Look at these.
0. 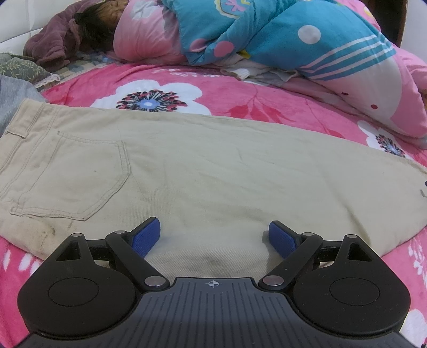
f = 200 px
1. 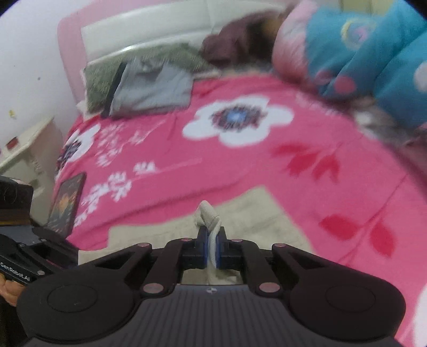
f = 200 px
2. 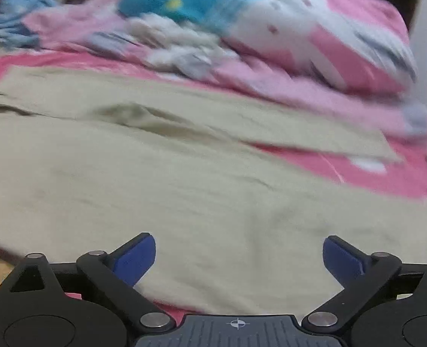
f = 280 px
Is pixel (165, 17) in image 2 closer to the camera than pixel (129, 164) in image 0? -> nope
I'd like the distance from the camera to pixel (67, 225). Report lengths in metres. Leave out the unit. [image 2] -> 0.192
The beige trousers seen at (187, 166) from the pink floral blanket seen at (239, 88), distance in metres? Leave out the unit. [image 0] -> 0.333
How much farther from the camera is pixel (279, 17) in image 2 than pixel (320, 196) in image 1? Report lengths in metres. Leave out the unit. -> 0.392
